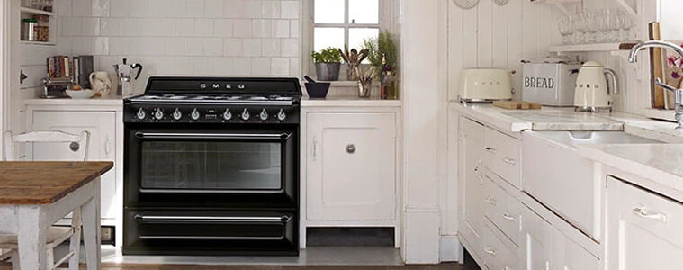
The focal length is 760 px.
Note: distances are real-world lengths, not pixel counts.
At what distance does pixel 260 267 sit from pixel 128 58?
1868mm

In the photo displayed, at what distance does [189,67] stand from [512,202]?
2884 millimetres

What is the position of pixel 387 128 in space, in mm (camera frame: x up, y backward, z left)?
(41, -4625, -279)

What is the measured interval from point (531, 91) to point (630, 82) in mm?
714

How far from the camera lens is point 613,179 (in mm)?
2033

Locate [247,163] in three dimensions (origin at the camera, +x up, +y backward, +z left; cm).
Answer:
(-17, -452, 56)

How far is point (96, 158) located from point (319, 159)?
134cm

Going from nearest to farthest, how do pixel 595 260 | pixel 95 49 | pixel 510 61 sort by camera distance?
1. pixel 595 260
2. pixel 510 61
3. pixel 95 49

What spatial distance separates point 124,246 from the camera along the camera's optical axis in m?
4.50

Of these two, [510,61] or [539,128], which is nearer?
[539,128]

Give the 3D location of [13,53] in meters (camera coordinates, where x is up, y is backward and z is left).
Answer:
(0.47, -4.35, 1.88)

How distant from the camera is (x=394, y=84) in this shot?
492cm

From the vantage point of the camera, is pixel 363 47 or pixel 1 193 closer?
pixel 1 193

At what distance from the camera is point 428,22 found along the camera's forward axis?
437 centimetres

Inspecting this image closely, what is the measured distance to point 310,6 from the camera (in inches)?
210

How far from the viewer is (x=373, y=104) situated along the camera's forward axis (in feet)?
15.0

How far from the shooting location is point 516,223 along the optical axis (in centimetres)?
301

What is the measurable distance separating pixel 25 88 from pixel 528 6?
3011 mm

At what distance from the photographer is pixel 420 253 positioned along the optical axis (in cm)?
445

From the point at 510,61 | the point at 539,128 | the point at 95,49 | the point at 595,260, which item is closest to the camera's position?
the point at 595,260

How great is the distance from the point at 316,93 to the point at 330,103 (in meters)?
0.29

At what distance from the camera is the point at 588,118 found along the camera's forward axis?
10.4 ft

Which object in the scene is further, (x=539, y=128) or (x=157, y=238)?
(x=157, y=238)
